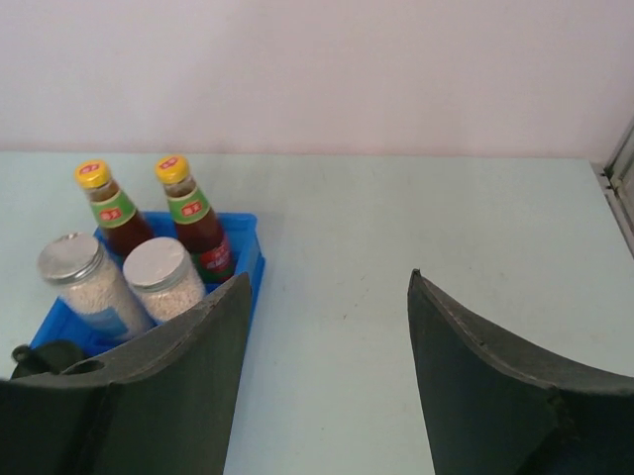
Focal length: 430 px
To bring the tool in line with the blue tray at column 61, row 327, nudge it left.
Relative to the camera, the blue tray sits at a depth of four hundred forty-nine millimetres.
